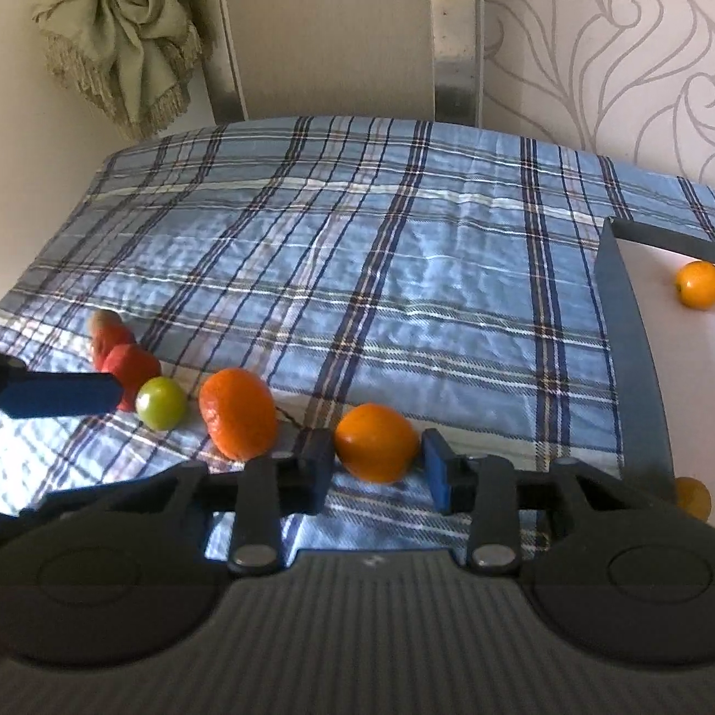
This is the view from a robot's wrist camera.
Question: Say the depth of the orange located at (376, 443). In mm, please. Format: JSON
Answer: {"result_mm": 136}

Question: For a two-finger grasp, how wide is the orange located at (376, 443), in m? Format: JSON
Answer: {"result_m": 0.030}

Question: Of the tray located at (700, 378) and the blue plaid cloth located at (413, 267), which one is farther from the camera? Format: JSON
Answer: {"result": "blue plaid cloth"}

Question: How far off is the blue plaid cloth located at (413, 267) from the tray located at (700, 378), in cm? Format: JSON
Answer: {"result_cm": 18.8}

